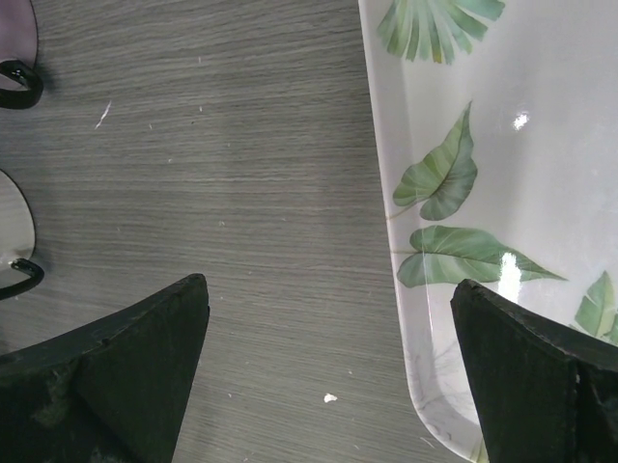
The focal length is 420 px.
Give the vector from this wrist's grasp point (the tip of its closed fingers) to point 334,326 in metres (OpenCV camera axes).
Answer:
(0.008, 0.037, 0.101)

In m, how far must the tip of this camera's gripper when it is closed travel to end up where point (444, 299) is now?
0.088

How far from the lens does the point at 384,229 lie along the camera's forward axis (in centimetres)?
21.9

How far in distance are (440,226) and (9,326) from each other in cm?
42.7

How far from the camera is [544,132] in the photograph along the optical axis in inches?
6.65

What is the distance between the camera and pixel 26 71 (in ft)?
0.954

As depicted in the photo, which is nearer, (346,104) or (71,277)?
(346,104)

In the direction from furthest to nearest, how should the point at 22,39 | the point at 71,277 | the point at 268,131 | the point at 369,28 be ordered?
the point at 71,277 > the point at 22,39 > the point at 268,131 > the point at 369,28

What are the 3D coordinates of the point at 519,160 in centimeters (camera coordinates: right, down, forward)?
(9.2, -3.1, 17.6)

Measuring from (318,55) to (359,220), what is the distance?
0.087 meters

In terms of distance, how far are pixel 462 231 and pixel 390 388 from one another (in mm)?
108

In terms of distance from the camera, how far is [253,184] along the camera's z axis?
0.250 metres

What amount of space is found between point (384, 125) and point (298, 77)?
5.8 cm

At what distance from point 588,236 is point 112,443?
0.611 ft

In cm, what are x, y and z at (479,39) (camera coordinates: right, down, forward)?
(7.2, -8.1, 17.2)

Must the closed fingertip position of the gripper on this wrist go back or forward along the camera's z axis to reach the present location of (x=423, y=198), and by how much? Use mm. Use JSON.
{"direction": "forward", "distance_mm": 51}

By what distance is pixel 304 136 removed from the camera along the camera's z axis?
0.227 m

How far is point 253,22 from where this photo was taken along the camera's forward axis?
22.3 cm

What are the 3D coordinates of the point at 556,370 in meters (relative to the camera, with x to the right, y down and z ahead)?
(0.048, 0.027, 0.077)

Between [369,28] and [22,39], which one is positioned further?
[22,39]

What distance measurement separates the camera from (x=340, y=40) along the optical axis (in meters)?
0.205

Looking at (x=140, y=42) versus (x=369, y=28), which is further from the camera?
(x=140, y=42)

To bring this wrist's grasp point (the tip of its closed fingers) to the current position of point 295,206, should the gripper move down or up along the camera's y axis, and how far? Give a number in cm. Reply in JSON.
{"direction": "up", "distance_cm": 3.4}

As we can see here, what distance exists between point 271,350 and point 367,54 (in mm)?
190

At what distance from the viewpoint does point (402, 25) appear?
0.606ft

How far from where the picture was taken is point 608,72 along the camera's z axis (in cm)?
15.4

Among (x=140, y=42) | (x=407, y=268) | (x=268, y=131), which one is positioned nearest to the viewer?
(x=407, y=268)
